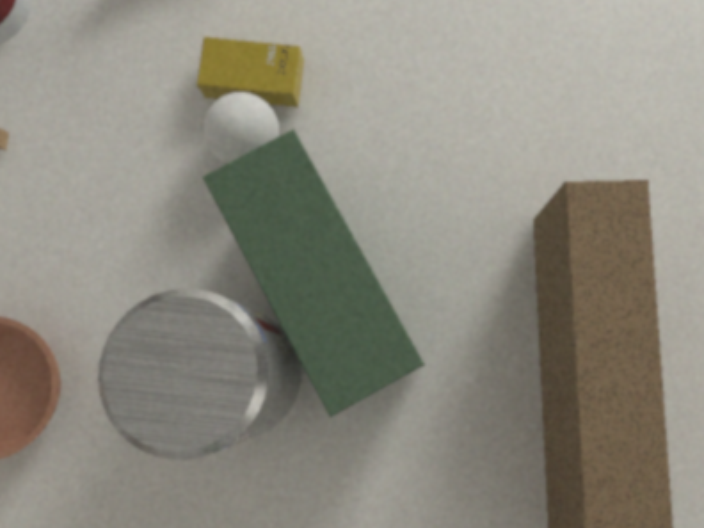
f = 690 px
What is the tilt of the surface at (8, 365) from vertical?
90 degrees.

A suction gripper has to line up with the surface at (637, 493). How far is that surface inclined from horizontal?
0 degrees.

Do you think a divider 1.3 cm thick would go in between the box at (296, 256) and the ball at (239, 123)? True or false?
True.

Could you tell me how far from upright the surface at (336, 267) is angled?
90 degrees.

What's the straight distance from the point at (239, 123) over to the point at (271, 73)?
4.6 cm.

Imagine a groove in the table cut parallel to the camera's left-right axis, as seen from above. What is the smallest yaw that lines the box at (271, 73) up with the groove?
7 degrees.

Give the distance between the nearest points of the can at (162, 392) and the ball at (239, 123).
8.2 cm.

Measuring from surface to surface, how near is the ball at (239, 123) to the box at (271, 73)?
0.4 cm.

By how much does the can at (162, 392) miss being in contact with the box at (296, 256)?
0.8 cm.

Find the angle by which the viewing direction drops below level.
80 degrees.

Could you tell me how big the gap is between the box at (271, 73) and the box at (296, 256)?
4.9 cm.

